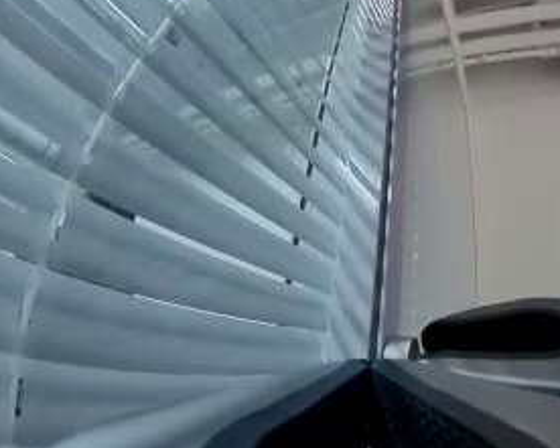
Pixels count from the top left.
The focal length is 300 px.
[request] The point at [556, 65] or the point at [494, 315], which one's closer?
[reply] the point at [494, 315]
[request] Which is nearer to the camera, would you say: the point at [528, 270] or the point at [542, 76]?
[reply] the point at [528, 270]
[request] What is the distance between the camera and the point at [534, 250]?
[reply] roughly 127 cm
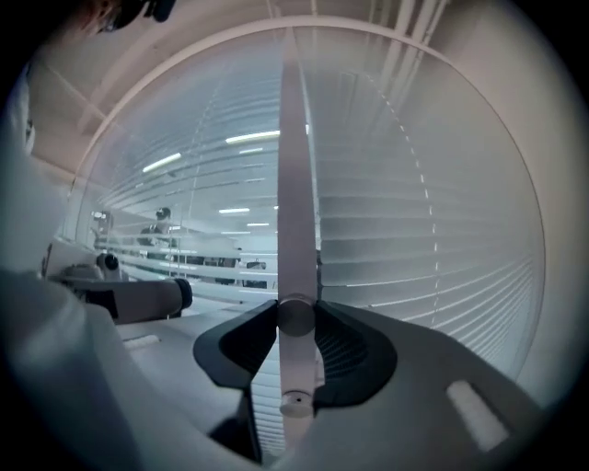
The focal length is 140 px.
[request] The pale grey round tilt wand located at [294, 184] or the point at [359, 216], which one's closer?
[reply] the pale grey round tilt wand located at [294, 184]
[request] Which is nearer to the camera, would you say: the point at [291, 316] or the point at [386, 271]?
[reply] the point at [291, 316]
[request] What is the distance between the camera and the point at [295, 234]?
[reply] roughly 11 cm
